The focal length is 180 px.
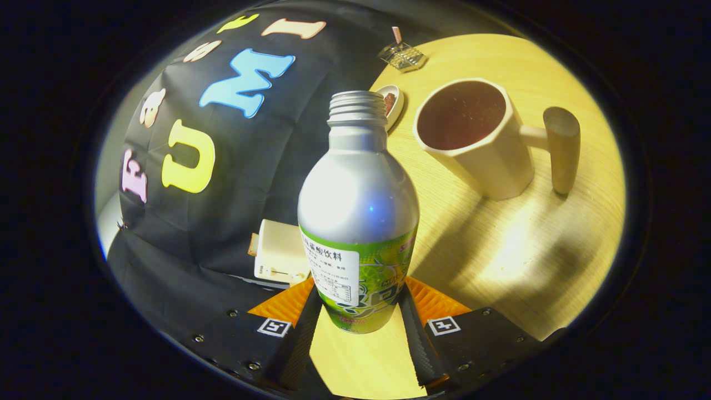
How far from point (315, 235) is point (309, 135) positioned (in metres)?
0.624

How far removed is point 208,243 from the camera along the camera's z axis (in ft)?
1.831

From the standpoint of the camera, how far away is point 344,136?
0.238 ft

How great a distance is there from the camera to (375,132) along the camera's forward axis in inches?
2.88

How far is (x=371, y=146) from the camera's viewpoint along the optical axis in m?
0.075

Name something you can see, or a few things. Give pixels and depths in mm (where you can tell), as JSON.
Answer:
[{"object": "thick side handle", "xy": [561, 150]}, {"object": "wooden table", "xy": [517, 250]}, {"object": "white box", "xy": [280, 250], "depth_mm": 347}, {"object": "small white dish", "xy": [394, 103]}, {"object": "wire basket", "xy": [403, 57]}, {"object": "silver metal bottle", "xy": [357, 200], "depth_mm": 69}]

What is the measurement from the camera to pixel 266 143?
54.1cm

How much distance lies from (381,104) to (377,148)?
26 mm

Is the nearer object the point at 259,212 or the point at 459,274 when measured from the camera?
the point at 459,274

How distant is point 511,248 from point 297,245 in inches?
16.08

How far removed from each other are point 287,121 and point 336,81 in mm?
265

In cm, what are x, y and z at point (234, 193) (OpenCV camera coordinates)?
(-47.0, -6.0, 55.2)

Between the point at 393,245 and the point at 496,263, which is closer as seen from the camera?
the point at 393,245

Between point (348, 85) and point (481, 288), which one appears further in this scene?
point (348, 85)

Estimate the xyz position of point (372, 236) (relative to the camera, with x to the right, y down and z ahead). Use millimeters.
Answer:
(5, 13, 72)

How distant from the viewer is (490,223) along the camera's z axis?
117 mm

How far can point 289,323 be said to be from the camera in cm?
6.8

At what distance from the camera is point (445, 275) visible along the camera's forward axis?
0.135m
